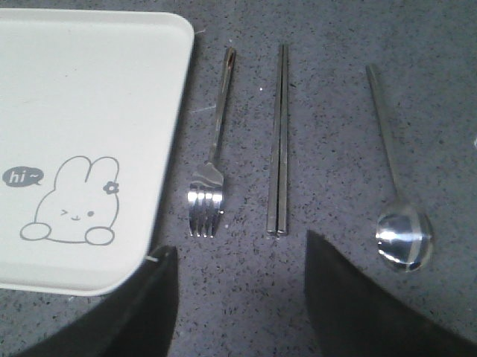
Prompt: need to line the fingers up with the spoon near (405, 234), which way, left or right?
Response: Right

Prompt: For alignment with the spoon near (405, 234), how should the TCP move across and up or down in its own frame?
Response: 10.8 centimetres to the right, 5.6 centimetres down

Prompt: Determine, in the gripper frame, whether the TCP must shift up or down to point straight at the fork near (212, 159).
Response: Down

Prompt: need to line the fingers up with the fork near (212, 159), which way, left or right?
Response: Left

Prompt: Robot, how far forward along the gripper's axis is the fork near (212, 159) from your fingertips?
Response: 16.8 centimetres

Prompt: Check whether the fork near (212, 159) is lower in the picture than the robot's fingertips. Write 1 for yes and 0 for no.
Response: 0

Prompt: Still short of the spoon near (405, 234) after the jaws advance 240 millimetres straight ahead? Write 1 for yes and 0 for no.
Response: 0

